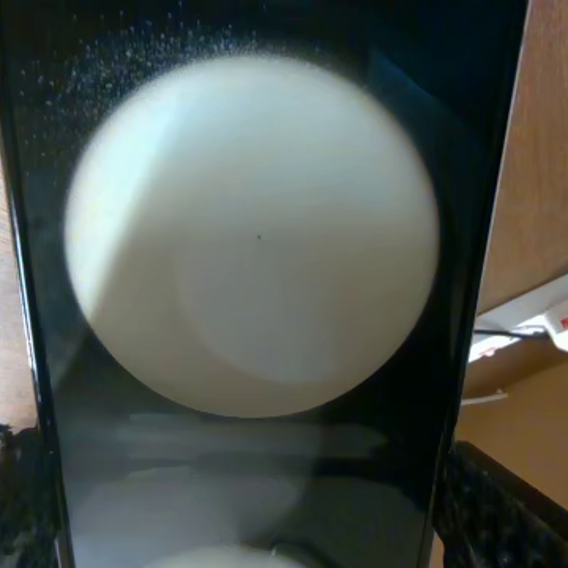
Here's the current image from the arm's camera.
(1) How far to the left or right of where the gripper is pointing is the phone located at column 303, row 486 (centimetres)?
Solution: 0.9 to the right
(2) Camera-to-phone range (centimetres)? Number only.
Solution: 9.2
